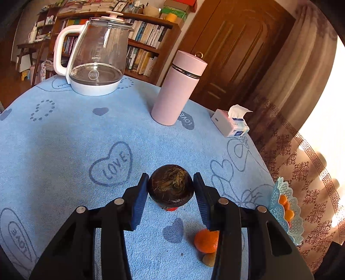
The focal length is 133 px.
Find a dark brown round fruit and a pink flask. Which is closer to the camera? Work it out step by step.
Dark brown round fruit: at (170, 191), depth ≈ 10.3 cm
Pink flask: at (176, 90), depth ≈ 24.2 cm
Compare the depths: 10.3 < 24.2
Closer to the camera: dark brown round fruit
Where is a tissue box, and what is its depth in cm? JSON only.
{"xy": [231, 125], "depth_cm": 36.6}
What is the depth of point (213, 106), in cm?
123.1
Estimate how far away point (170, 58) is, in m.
1.04
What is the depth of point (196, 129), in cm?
34.0
